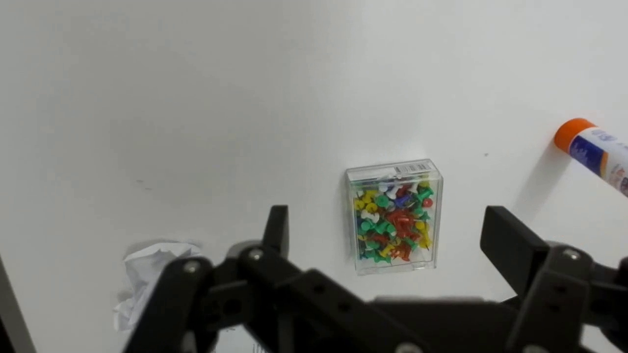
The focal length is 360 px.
Hey, which is nearer the camera, the point at (x=351, y=88) or the point at (x=254, y=266)? point at (x=254, y=266)
Depth of the point at (x=353, y=338) from the viewer? Measure in mm. 73
Measured from the camera, is the point at (x=300, y=118) farther than the point at (x=207, y=217)? Reply YES or NO. NO.
